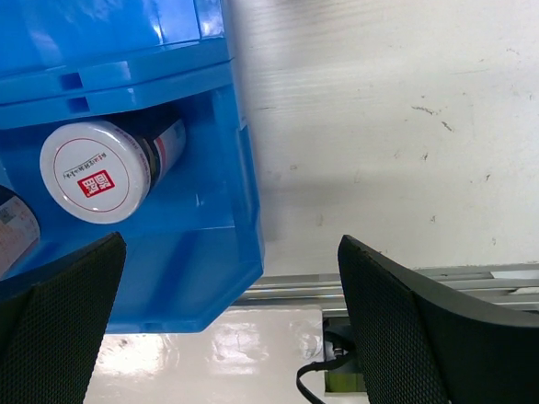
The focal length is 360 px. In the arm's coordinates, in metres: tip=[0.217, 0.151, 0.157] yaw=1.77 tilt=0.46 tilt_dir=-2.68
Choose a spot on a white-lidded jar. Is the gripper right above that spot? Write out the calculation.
White-lidded jar: at (98, 170)
Where the gripper would land: (263, 143)
Error right in the image ~ -0.083 m
Error up in the image ~ 0.010 m (as if seen from straight overhead; perspective puts the point's pixel below the landing spot)
Image right, in the arm's axes = (cos(yaw), sin(yaw)) = (cos(1.77), sin(1.77)) = (-0.198, 0.980)
Image up, in the arm's axes = (-sin(yaw), cos(yaw)) = (-0.980, -0.198)
Move = error right * image right + error up * image up = -0.083 * (-0.198, 0.980) + 0.010 * (-0.980, -0.198) = (0.007, -0.083) m
Target = tip + move = (0.217, 0.151) + (0.007, -0.083) = (0.224, 0.068) m
Length of the move = sqrt(0.007**2 + (-0.083)**2) = 0.083 m
Lined up (within 0.02 m)? 0.083 >= 0.02, so no
